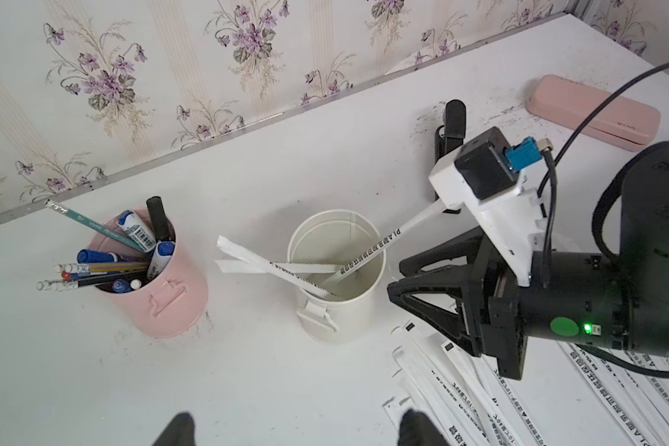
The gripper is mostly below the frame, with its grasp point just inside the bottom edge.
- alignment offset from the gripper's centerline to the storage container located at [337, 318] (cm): right by 2.9, then down by 16.3
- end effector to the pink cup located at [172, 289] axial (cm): 25.1
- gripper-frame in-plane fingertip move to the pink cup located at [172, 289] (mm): left by 134, then down by 152
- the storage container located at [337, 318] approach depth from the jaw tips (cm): 22.4
